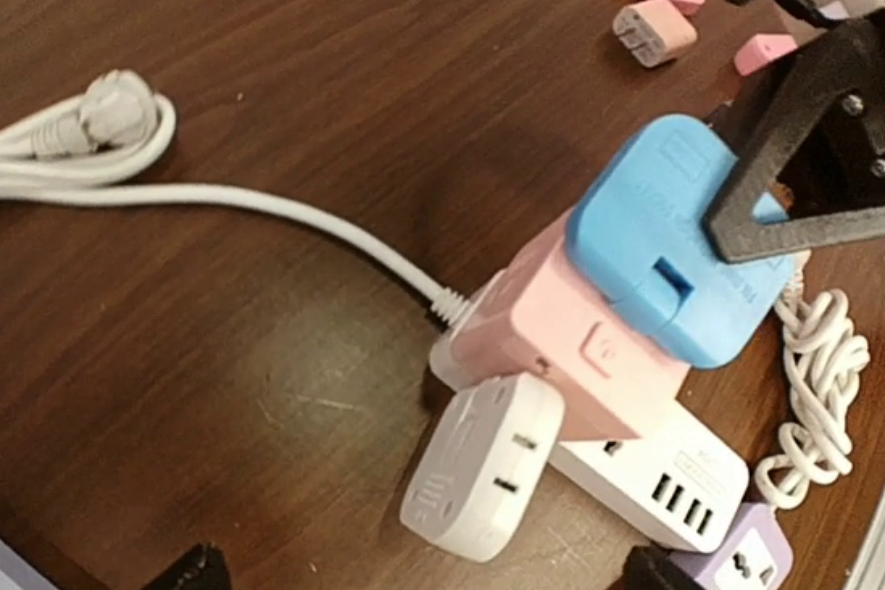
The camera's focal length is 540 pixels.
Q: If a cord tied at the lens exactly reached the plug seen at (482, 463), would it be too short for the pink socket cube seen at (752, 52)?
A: Yes.
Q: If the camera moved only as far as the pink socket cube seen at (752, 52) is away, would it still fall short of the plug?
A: No.
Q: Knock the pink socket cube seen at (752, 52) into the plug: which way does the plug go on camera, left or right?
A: Left.
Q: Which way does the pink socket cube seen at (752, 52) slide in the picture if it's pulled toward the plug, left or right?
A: Left.
